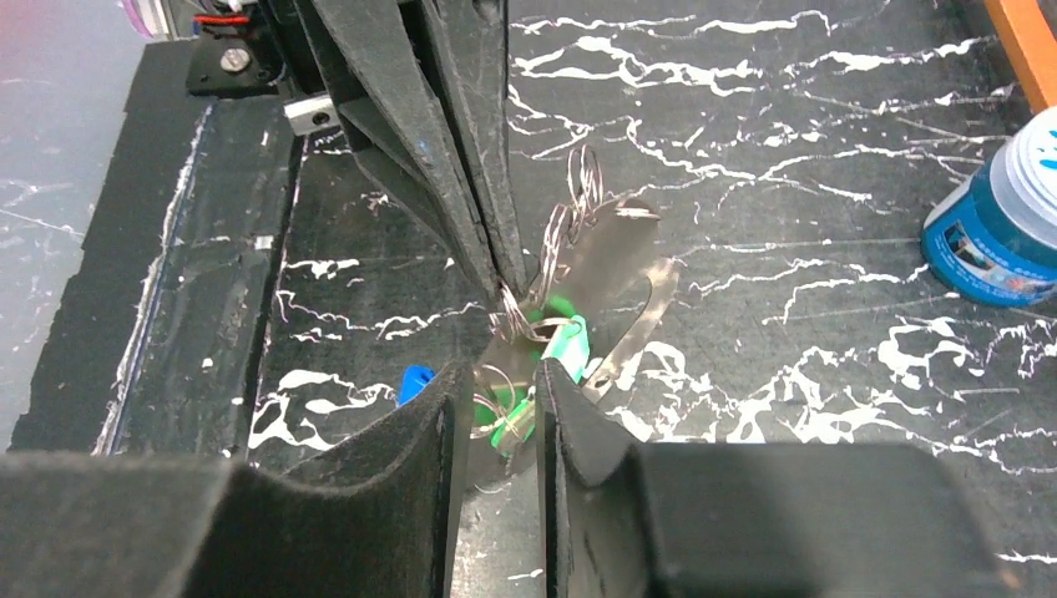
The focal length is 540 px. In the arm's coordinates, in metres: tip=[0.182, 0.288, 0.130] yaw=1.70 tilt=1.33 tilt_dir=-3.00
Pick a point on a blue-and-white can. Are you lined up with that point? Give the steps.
Blue-and-white can: pixel (989, 237)
Going straight down, the gripper lands at: (529, 449)
Error right in the picture ≈ 0.206 m
Error up in the picture ≈ 0.076 m
Picture right, in the arm's axes = (cos(yaw), sin(yaw)) = (cos(1.70), sin(1.70)) = (-0.129, 0.992)
Picture up, in the arm's axes = (-sin(yaw), cos(yaw)) = (-0.992, -0.129)
Move = error right · picture right + error up · picture up = 0.206 · (-0.129, 0.992) + 0.076 · (-0.992, -0.129) = (-0.102, 0.195) m
New position = tip + move = (0.182, 0.288) + (-0.102, 0.195) = (0.080, 0.483) m
Distance to move = √((-0.102)² + 0.195²) = 0.220 m
Lined up (within 0.02 m)? 0.220 ≥ 0.02, so no
